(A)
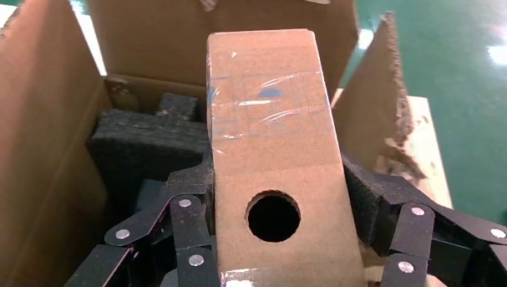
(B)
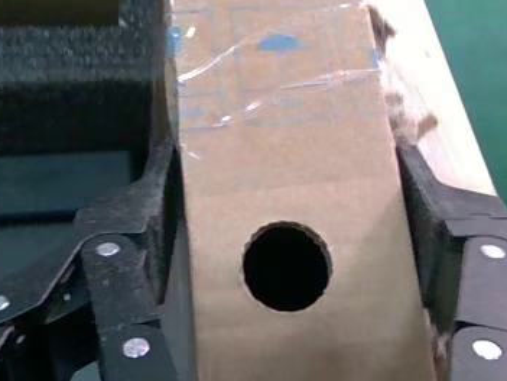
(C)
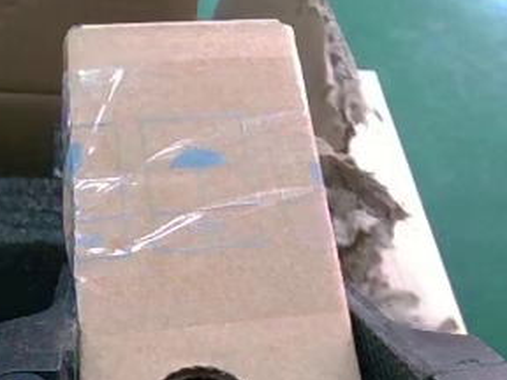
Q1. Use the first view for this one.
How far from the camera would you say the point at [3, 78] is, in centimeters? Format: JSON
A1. {"result_cm": 27.4}

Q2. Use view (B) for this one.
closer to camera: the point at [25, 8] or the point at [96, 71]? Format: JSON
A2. {"result": "point at [96, 71]"}

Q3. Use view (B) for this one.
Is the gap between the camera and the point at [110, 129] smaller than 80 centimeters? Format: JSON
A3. {"result": true}

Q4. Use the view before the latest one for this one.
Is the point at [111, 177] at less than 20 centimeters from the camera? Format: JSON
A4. {"result": false}

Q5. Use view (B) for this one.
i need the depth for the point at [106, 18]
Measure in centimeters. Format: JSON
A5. {"result_cm": 43.9}

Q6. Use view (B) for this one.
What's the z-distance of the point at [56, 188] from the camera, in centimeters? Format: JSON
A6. {"result_cm": 41.8}

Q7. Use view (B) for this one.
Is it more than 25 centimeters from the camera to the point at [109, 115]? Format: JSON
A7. {"result": true}

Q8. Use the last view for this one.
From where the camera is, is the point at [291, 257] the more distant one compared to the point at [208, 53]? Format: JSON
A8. {"result": false}

